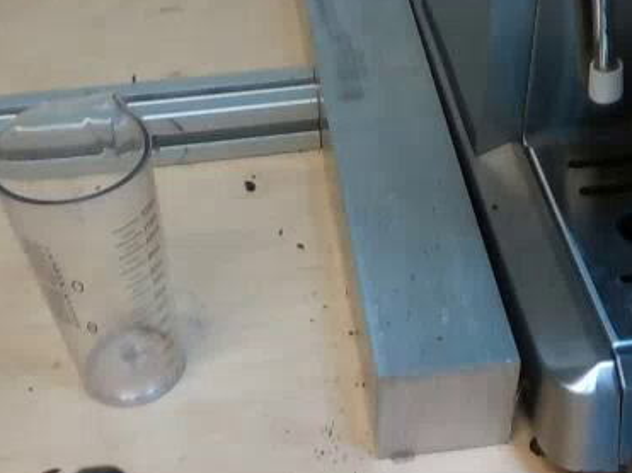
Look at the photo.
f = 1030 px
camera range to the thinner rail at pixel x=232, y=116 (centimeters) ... 49
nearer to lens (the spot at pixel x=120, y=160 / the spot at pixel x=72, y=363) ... spot at pixel x=120, y=160
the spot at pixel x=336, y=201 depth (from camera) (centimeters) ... 44
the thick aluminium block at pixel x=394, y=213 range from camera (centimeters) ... 40
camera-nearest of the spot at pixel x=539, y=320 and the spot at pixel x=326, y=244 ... spot at pixel x=539, y=320
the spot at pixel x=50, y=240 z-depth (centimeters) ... 33
